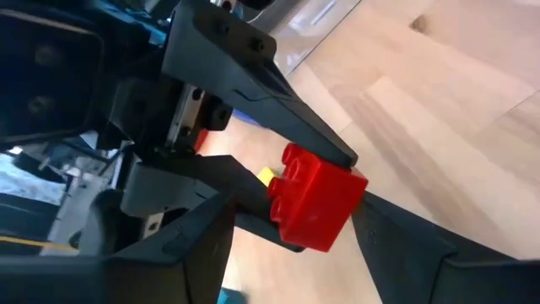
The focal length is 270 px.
**Grasp planning: width of the red block at pixel x=315, y=194, in inches? Leave out the unit.**
1.3

**Can you tell how far the red block at pixel x=315, y=194 is from the camera, in inches? Leave out the unit.**
3.6

